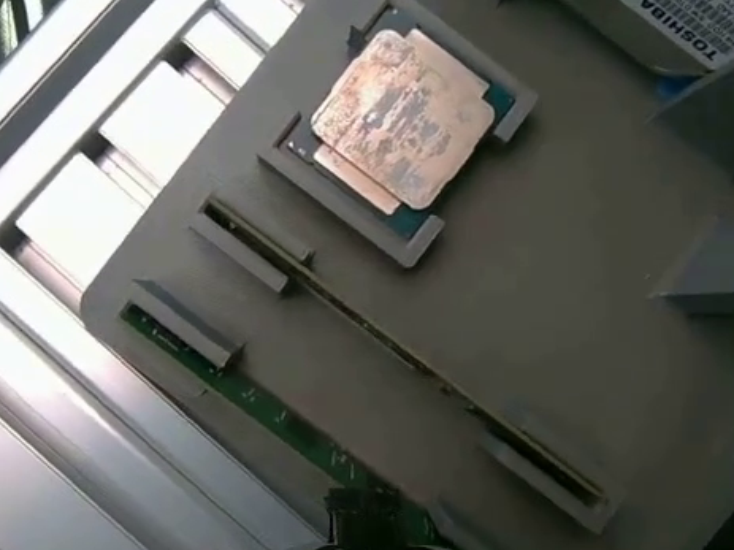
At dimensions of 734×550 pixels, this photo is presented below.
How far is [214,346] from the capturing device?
0.17 m

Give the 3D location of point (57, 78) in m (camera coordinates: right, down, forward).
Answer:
(-0.100, -0.063, 0.196)

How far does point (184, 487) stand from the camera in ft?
0.62

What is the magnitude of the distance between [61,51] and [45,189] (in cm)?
4.5

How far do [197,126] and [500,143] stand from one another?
0.10 metres

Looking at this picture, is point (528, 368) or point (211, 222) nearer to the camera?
point (211, 222)

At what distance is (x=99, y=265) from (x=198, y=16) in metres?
0.09

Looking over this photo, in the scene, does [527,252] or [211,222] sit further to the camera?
[527,252]

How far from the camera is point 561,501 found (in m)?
0.17

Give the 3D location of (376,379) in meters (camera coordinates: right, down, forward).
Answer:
(0.003, 0.032, 0.191)

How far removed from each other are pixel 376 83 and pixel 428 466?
0.12 metres

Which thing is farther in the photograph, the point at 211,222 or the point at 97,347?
the point at 97,347

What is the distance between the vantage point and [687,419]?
199 mm

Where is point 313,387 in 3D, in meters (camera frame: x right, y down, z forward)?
(-0.017, 0.035, 0.190)

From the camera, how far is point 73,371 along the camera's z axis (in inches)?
7.49

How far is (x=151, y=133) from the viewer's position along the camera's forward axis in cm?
19.7

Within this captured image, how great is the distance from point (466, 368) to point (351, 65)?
0.317ft

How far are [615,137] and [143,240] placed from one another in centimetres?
15.1

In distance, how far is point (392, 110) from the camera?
183 mm

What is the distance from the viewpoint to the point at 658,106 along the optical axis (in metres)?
0.20

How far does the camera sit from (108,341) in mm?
187
